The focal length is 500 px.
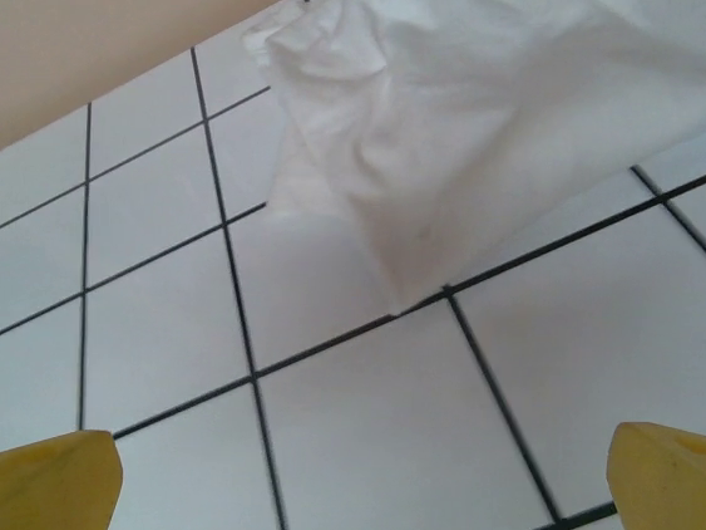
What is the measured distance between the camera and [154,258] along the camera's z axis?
298 millimetres

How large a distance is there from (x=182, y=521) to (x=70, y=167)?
28.5 cm

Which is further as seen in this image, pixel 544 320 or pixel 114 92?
pixel 114 92

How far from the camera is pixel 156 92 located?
0.388 m

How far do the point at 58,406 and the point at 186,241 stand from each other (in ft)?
0.371

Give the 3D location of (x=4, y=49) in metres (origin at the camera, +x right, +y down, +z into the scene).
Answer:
(-0.268, -0.165, 0.378)

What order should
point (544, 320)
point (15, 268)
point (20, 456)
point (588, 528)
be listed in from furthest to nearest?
point (15, 268) > point (544, 320) > point (588, 528) > point (20, 456)

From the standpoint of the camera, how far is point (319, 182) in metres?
0.279

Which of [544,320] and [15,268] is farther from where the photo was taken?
[15,268]

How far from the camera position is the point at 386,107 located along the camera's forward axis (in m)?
0.256

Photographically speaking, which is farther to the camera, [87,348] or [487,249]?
[87,348]

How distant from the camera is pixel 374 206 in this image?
234 millimetres

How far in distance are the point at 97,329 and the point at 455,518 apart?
22.0cm

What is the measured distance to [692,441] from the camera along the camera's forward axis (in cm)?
8.0

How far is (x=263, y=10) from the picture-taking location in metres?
0.396

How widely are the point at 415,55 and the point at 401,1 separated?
4.4 centimetres

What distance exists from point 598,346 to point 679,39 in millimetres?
153

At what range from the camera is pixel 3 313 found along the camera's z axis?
12.48 inches

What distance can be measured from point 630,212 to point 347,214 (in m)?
0.126

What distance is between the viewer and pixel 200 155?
33.1 centimetres

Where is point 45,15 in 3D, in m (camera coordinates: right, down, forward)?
(-0.230, -0.187, 0.369)

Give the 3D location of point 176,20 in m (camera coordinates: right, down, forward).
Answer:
(-0.142, -0.196, 0.396)

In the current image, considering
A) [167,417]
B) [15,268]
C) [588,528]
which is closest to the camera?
[588,528]
